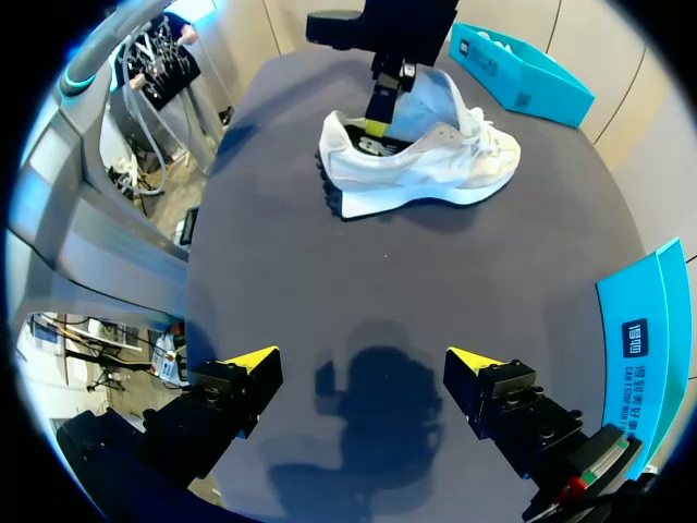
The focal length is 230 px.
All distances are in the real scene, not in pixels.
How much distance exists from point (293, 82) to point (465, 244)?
585mm

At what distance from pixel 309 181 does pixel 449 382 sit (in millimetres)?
306

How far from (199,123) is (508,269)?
1886 mm

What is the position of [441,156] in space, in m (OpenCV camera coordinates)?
(0.080, -0.115, 0.207)

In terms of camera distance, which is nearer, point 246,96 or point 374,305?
point 374,305

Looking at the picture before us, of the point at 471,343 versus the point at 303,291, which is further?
the point at 303,291

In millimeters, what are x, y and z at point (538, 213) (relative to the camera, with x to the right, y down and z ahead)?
(268, -84, 270)

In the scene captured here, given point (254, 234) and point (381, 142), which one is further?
point (254, 234)

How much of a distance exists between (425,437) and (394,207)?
0.916ft

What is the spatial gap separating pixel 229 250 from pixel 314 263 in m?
0.137

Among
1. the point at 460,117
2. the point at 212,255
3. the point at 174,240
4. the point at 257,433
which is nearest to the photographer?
the point at 460,117

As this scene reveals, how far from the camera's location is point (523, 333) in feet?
0.734

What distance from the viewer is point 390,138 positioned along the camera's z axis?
246 mm

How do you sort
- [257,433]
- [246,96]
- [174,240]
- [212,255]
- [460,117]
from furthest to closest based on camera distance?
1. [174,240]
2. [246,96]
3. [212,255]
4. [257,433]
5. [460,117]

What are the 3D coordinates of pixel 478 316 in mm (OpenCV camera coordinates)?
(132, 56, 237)

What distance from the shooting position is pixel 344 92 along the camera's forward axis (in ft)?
1.287

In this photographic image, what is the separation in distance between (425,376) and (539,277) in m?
0.200

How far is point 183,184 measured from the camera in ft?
4.721

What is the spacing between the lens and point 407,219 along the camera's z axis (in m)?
0.280

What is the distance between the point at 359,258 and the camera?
0.885 feet

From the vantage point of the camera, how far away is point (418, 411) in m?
0.211

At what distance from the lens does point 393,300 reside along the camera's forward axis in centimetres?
25.2

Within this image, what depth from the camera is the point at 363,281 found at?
0.261 metres
